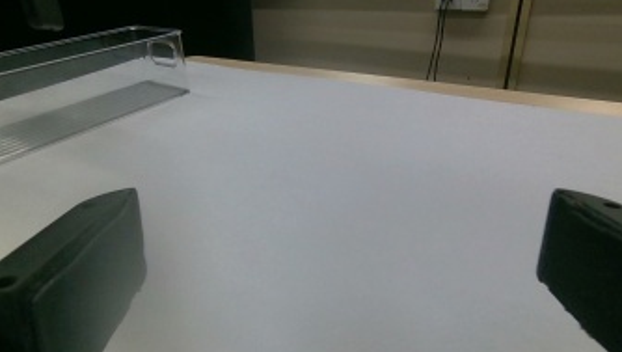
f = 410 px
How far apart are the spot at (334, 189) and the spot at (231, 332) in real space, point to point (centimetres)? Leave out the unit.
13.0
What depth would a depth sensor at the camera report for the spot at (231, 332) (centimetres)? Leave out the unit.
18.6
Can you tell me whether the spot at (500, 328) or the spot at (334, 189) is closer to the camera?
spot at (500, 328)
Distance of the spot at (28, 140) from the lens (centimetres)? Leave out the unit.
36.5
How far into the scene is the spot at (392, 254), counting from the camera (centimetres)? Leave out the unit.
22.5
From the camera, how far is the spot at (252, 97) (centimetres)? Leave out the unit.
46.9
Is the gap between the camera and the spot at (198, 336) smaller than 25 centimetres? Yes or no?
Yes.
